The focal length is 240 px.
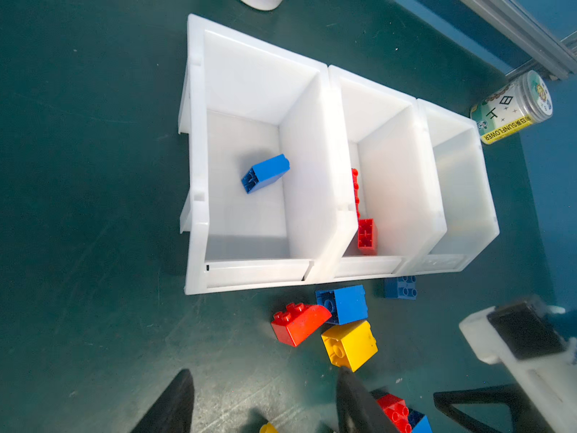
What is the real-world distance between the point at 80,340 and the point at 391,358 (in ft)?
1.032

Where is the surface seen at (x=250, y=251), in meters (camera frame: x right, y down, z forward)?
(-0.038, 0.032, 0.230)

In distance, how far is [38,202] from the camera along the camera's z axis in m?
0.159

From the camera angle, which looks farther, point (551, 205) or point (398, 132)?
point (551, 205)

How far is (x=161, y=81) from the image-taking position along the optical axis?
223 millimetres

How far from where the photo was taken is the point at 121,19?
21.8 centimetres

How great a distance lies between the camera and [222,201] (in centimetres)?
22.7

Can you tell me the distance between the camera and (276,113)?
0.255 metres

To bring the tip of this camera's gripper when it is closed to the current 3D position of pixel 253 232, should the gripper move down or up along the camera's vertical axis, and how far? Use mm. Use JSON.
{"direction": "up", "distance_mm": 40}

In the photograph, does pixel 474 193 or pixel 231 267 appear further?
pixel 474 193

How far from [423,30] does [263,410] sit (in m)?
0.620

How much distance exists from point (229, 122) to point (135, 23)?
11.8 cm

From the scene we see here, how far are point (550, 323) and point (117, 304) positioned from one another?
29.5 cm

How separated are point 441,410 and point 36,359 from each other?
360 mm

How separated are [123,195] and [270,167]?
0.413 feet

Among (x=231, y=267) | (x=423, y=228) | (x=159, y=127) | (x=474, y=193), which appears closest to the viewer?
(x=231, y=267)

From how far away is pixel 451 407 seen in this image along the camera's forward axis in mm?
253

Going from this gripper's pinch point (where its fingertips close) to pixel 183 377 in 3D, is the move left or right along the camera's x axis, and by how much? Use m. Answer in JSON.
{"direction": "left", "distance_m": 0.028}

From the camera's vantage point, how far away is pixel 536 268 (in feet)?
1.697

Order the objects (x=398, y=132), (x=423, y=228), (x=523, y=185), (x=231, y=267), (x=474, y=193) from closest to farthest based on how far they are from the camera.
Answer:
(x=231, y=267)
(x=423, y=228)
(x=398, y=132)
(x=474, y=193)
(x=523, y=185)

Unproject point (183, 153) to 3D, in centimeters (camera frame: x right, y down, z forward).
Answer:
(-9.9, -5.4, 21.9)

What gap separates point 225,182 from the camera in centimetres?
23.2

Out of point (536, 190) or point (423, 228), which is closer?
point (423, 228)

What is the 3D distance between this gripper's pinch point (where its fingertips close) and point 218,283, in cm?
9.6

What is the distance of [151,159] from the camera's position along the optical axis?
0.671ft

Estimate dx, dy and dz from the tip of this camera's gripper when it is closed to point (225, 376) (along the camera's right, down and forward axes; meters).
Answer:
(-0.044, 0.073, 0.108)

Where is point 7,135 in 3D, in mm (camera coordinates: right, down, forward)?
(-204, -55, 159)
